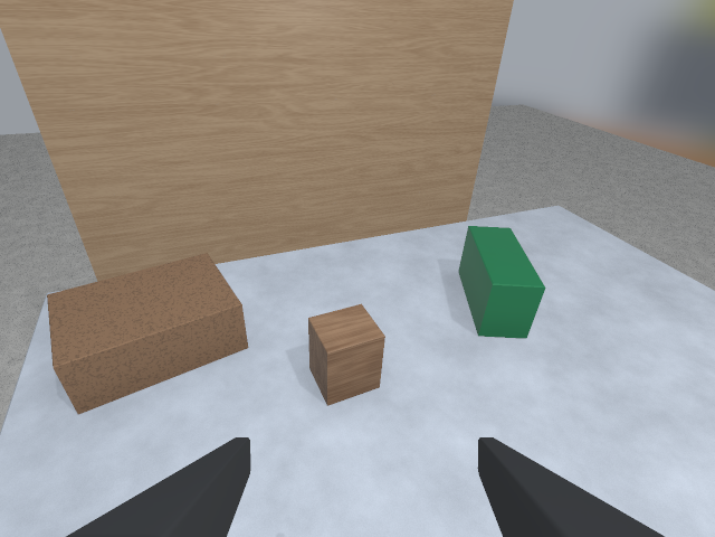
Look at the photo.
<question>Distance of the block at column 345, row 352 from the lens?</question>
<answer>Approximately 0.348 metres</answer>
<question>Distance of point column 188, row 28 from the lens?</question>
<answer>Approximately 0.623 metres</answer>
<question>Distance of point column 1, row 243 from the lens?</question>
<answer>Approximately 2.243 metres</answer>
<question>Distance of point column 366, row 386 from the lens?</question>
<answer>Approximately 0.387 metres</answer>
<question>Distance of the box at column 142, row 329 from the lens?</question>
<answer>Approximately 0.364 metres</answer>
<question>Distance of point column 712, row 499 from the lens?</question>
<answer>Approximately 0.321 metres</answer>
